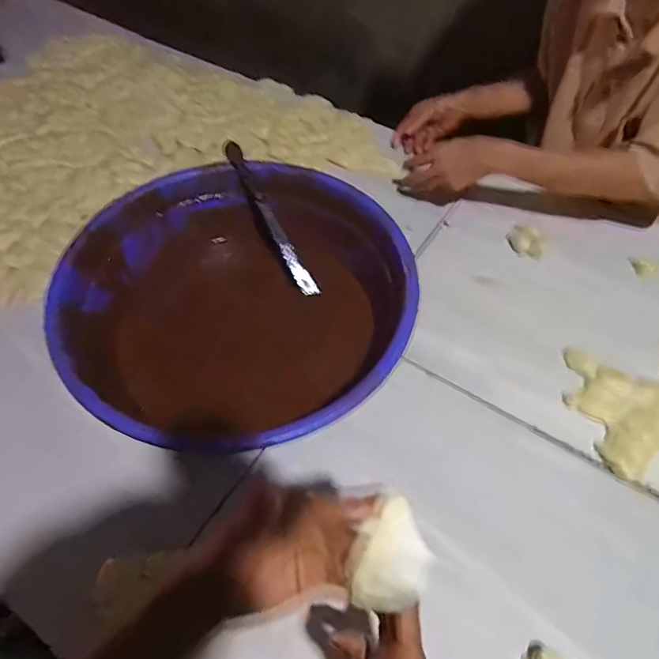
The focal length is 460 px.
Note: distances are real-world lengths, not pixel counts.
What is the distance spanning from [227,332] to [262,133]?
0.43 meters

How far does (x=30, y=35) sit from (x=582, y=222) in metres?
1.29

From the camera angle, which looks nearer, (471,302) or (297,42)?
(471,302)

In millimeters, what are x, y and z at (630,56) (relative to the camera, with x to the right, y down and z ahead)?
(468, -425, 715)

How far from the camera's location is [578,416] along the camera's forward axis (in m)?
0.61

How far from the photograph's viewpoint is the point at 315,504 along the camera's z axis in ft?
1.05

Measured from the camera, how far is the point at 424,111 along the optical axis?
3.028 feet

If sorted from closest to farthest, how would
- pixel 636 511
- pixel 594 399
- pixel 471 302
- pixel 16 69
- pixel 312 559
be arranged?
pixel 312 559
pixel 636 511
pixel 594 399
pixel 471 302
pixel 16 69

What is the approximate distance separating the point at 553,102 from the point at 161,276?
2.505ft

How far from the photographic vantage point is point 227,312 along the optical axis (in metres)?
0.80

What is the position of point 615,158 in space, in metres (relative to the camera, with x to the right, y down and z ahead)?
(0.426, -0.255, 0.685)

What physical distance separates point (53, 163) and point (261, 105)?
423mm

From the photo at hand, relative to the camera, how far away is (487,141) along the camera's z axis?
710 mm

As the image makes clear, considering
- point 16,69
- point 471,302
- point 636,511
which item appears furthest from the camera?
point 16,69

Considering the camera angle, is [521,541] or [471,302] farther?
[471,302]

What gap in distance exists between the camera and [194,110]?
0.96 meters

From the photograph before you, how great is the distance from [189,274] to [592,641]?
2.271 ft

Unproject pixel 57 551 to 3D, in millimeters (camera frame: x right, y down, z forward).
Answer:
(-300, 244, 507)

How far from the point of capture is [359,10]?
1278mm

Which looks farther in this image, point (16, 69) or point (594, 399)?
point (16, 69)

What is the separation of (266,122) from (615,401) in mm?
806

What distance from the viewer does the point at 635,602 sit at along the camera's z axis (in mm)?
504

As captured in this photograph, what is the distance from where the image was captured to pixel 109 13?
4.322 ft
